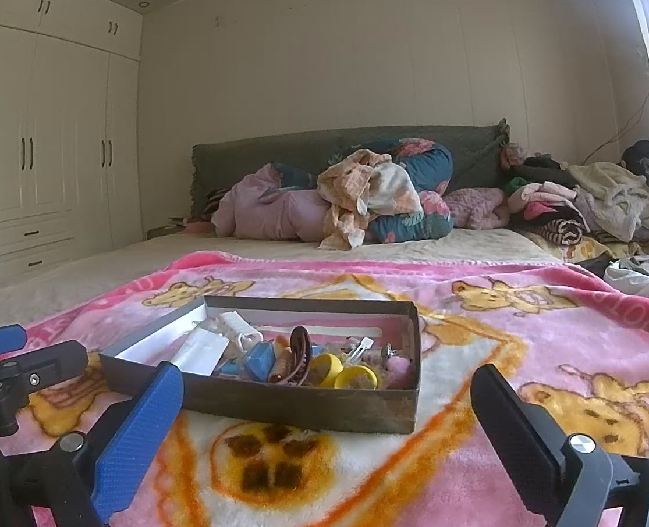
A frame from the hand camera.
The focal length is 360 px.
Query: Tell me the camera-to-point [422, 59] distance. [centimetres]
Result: 207.0 cm
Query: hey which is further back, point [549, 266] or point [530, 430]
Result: point [549, 266]
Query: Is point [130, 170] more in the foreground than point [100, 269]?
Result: no
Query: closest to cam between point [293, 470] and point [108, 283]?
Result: point [293, 470]
